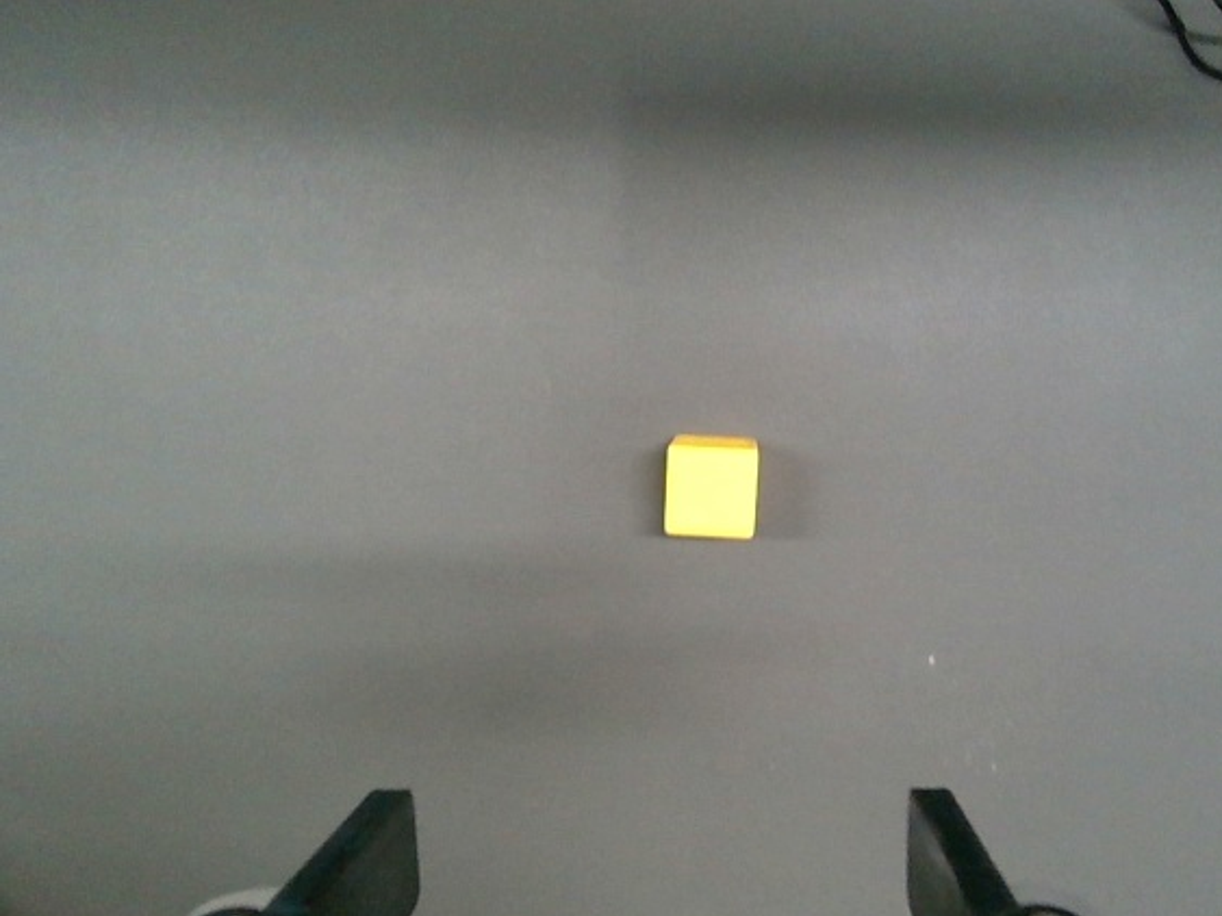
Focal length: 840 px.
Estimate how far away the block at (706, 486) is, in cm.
46.8
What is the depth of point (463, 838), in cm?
57.6
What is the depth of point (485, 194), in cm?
49.0
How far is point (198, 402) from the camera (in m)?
0.52
